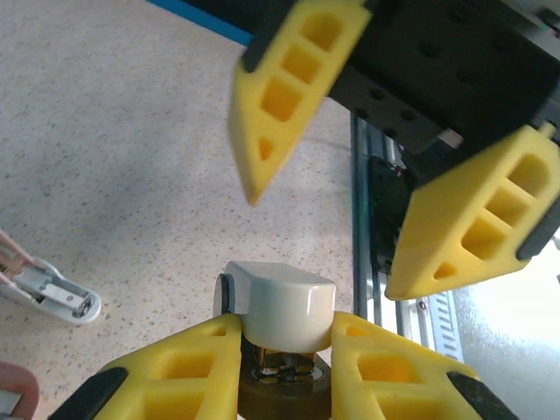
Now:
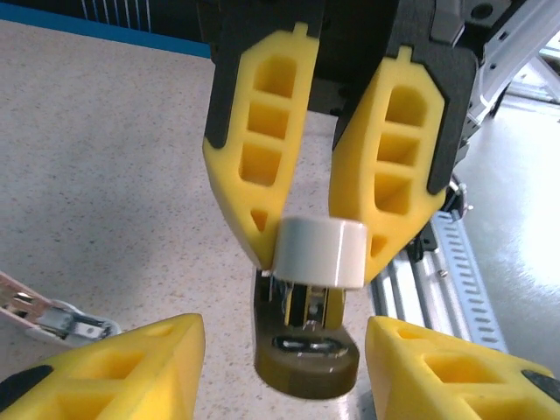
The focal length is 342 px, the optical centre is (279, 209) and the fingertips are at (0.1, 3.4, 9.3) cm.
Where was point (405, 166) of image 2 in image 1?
[505, 224]
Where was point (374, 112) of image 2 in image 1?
[500, 166]
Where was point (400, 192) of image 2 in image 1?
[490, 242]
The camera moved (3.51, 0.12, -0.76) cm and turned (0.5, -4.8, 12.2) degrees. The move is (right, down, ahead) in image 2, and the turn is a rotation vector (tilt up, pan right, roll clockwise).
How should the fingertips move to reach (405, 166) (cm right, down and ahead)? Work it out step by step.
In image 1: (505, 224)
Lens distortion: small
With the camera's turn undone = (505, 224) rotated by (-0.5, 4.8, -12.2) degrees = (547, 174)
Shift in x = 547 - 405 = 142 px
Pixels from centre = 547 - 279 = 268 px
Depth = (focal length * move right - pixels from centre * move ahead) / shift = (342 * 3.51 - 268 * (-0.76)) / 142 = (1200.42 - (-203.68)) / 142 = 1404.1 / 142 = 9.9 cm
Right of the camera = (x - centre x) * depth / focal length = (405 - 279) * 9.9 / 342 = 3.6 cm
Down from the camera = (y - centre y) * depth / focal length = (166 - 209) * 9.9 / 342 = -1.2 cm
From the fingertips = (right, down, depth) - fingertips = (3.6, -1.2, 9.9) - (0.1, 3.4, 9.3) = (3.5, -4.6, 0.6) cm
Would the fingertips close on that exact spot? no
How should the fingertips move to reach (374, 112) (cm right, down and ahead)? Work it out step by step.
In image 1: (500, 166)
Lens distortion: small
With the camera's turn undone = (500, 166) rotated by (-0.5, 4.8, -12.2) degrees = (527, 115)
Shift in x = 527 - 374 = 153 px
Pixels from centre = 527 - 279 = 248 px
Depth = (focal length * move right - pixels from centre * move ahead) / shift = (342 * 3.51 - 248 * (-0.76)) / 153 = (1200.42 - (-188.48)) / 153 = 1388.9 / 153 = 9.1 cm
Right of the camera = (x - centre x) * depth / focal length = (374 - 279) * 9.1 / 342 = 2.5 cm
Down from the camera = (y - centre y) * depth / focal length = (112 - 209) * 9.1 / 342 = -2.6 cm
From the fingertips = (right, down, depth) - fingertips = (2.5, -2.6, 9.1) - (0.1, 3.4, 9.3) = (2.4, -6.0, -0.2) cm
Would the fingertips close on that exact spot? no
